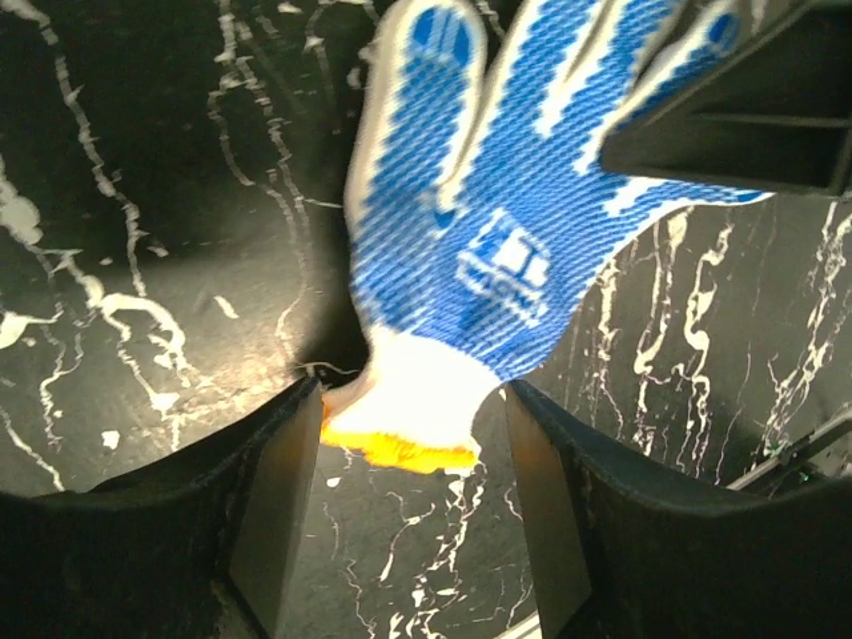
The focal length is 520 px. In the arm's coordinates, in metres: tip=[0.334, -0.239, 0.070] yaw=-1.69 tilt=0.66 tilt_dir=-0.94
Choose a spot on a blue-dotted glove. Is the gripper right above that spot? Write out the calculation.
Blue-dotted glove: at (486, 216)
Going straight down, the gripper lands at: (364, 342)
Error right in the image ≈ 0.051 m
Error up in the image ≈ 0.035 m
Image right, in the arm's axes = (cos(yaw), sin(yaw)) = (cos(-1.69), sin(-1.69)) = (-0.119, -0.993)
Image up, in the arm's axes = (-sin(yaw), cos(yaw)) = (0.993, -0.119)
Move = error right · image right + error up · image up = 0.051 · (-0.119, -0.993) + 0.035 · (0.993, -0.119) = (0.029, -0.055) m
Target = tip + move = (0.334, -0.239) + (0.029, -0.055) = (0.363, -0.294) m
Distance to move = √(0.029² + (-0.055)²) = 0.062 m
Lined up (within 0.02 m)? 0.062 ≥ 0.02, so no
